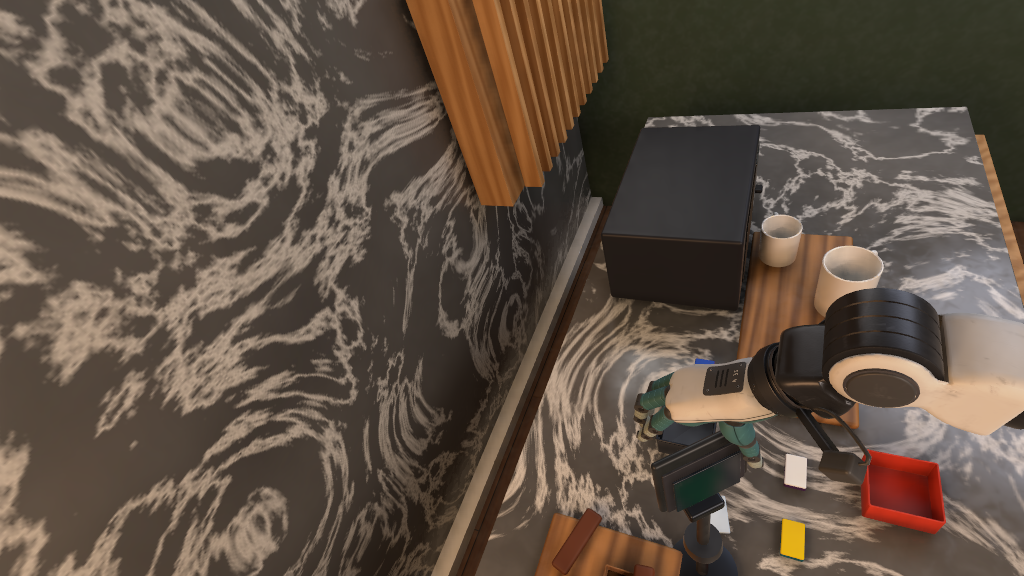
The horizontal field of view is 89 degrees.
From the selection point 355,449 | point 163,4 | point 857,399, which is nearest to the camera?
point 857,399

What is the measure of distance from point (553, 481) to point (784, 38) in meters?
1.90

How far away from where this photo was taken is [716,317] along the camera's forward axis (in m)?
1.21

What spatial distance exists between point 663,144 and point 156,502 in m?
1.32

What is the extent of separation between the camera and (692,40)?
2.11 meters

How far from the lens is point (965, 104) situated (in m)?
1.93

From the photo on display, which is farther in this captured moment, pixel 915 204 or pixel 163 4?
pixel 915 204

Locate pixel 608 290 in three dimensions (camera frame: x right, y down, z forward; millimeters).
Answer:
(250, 6, 1349)

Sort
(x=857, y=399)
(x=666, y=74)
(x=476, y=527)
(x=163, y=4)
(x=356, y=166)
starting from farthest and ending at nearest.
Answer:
1. (x=666, y=74)
2. (x=476, y=527)
3. (x=356, y=166)
4. (x=163, y=4)
5. (x=857, y=399)

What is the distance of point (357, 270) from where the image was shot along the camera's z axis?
127.1cm

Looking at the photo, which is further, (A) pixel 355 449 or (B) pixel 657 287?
(A) pixel 355 449

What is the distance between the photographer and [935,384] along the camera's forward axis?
355 millimetres

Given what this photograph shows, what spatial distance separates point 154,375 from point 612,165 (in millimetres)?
2292

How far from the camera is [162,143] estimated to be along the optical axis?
2.735 ft

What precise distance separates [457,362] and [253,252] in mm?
876

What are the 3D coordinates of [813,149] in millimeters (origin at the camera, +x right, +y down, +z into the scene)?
(882, -405, 1521)

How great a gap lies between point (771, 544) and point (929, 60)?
1.92 m

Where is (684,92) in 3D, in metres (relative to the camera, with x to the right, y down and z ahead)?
(0.757, -0.858, 2.281)

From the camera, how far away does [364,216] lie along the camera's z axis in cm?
127.3

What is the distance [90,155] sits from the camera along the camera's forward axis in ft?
2.45

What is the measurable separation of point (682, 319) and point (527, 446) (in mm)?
470

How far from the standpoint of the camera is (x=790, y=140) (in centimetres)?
157.5

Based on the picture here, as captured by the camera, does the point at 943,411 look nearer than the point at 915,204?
Yes
